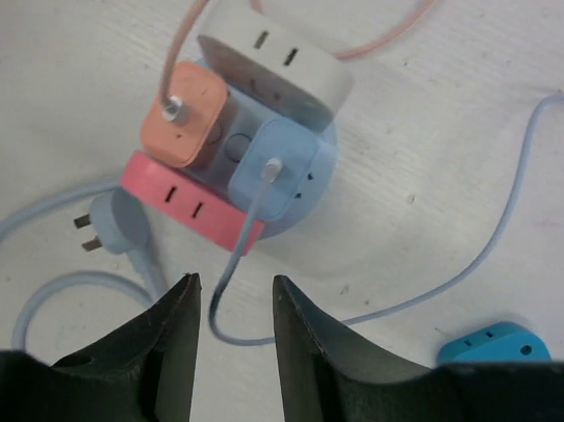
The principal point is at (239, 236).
Q1. Suppose the fingertips of the gripper sit at the origin. Along the camera axes, x right, y down, z forward, where is the plug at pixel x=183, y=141, in mm?
A1. (-22, -58, 25)

Q2. Output the position of the white adapter relative to the camera: x, y, z in mm, axes x right, y down, z forward.
A2. (9, -66, 151)

Q3. Express the pink charger's location in a fingertip-centered frame whose axes match the camera (x right, y down, z forward). Units: mm.
A3. (-30, -37, 15)

